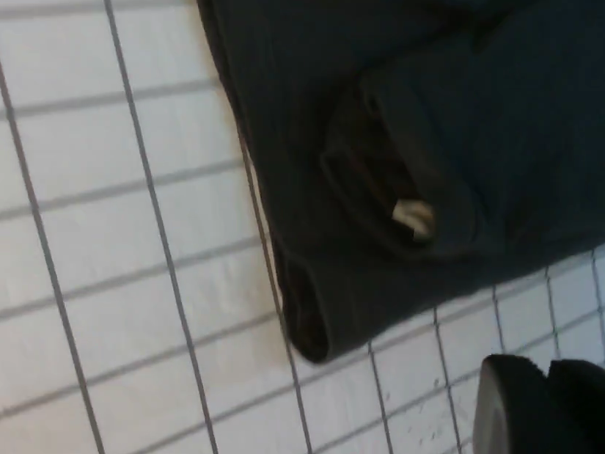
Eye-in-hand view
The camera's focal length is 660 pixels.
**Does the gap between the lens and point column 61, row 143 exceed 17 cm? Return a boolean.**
True

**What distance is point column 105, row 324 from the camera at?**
Approx. 27 cm

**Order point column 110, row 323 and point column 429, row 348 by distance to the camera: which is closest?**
Point column 110, row 323

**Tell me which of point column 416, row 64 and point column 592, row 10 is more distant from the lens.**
Point column 592, row 10

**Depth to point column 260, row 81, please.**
Approx. 28 cm

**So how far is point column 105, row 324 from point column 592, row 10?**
Approx. 33 cm

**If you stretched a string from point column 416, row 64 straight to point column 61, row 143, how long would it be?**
Approx. 17 cm

